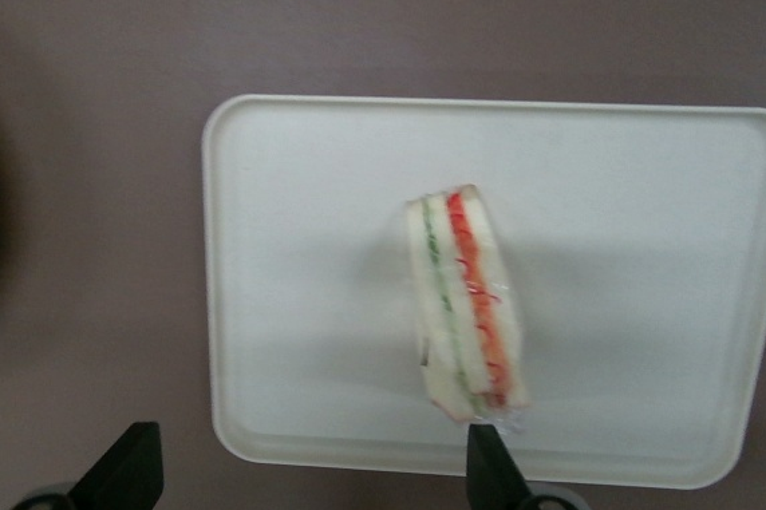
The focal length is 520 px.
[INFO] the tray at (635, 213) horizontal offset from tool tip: Right: 19.6 cm.
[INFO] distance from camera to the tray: 34.0 cm.
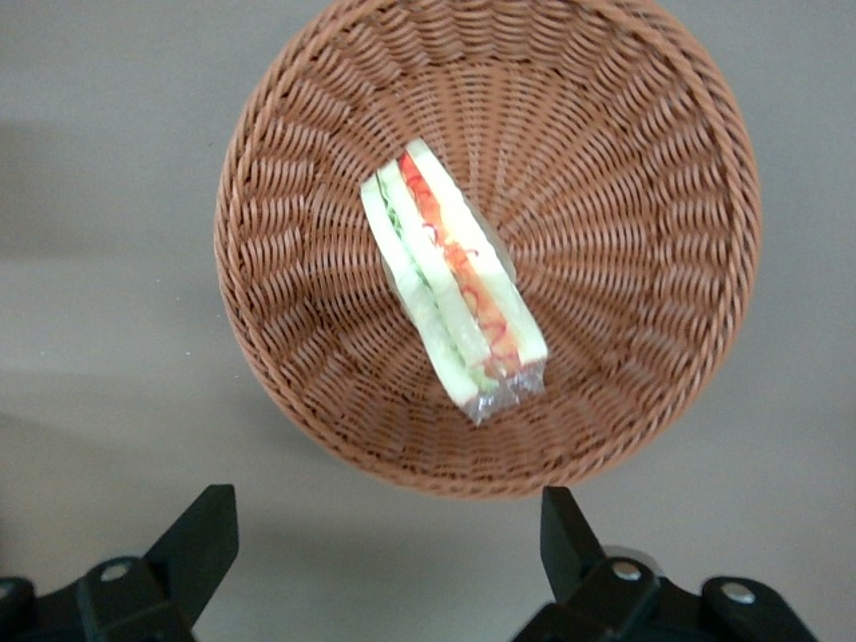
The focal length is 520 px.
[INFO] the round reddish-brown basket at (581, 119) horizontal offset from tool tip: Right: 9.9 cm.
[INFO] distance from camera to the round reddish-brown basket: 29.8 cm.
